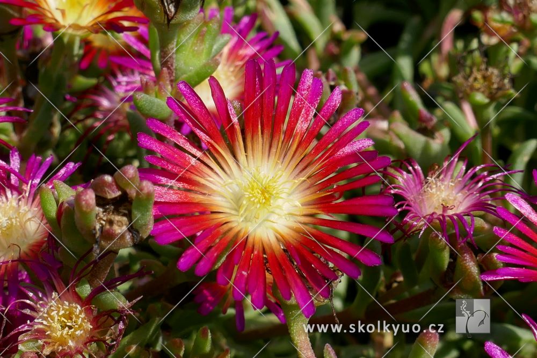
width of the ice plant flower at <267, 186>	1.8 inches
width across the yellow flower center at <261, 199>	0.5 inches
